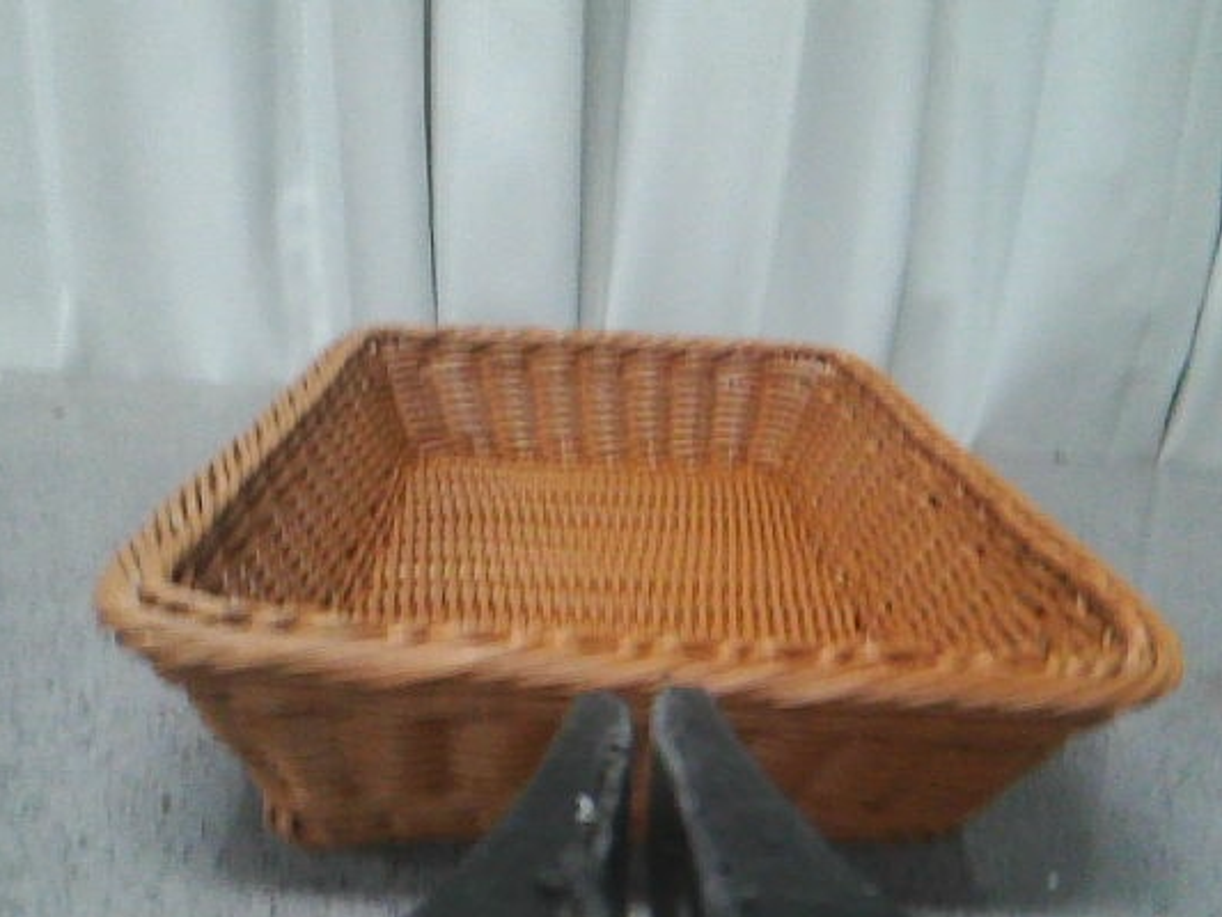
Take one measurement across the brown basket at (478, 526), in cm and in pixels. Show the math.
True size ≈ 23.9 cm
Opposite edges: (97, 591), (1112, 575)
Apparent size = √((1112 - 97)² + (591 - 575)²) = 1015 px
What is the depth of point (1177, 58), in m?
0.59
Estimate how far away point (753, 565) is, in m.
0.43
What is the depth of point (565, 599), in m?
0.39
